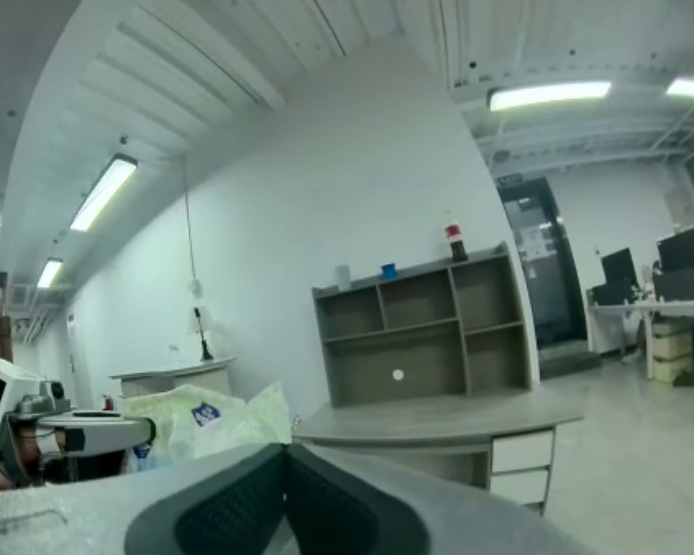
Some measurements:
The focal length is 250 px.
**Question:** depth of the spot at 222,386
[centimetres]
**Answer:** 107.2 cm.

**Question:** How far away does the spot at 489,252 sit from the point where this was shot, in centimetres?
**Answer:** 112.5 cm.

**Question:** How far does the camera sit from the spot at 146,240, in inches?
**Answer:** 75.6 in.

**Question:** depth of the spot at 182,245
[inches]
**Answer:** 68.0 in.

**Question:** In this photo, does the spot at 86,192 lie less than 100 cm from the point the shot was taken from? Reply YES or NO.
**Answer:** NO.

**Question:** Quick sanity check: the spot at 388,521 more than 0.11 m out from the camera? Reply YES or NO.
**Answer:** NO.

